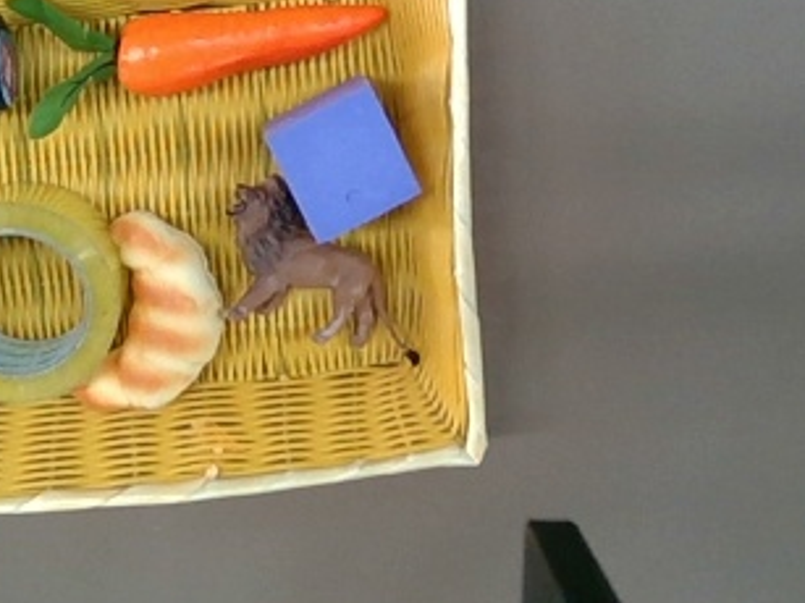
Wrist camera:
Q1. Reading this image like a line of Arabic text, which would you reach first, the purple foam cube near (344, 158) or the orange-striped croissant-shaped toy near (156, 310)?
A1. the purple foam cube

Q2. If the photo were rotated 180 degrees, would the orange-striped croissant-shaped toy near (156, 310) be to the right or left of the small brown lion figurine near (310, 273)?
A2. right

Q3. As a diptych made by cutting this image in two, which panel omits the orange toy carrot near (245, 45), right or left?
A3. right

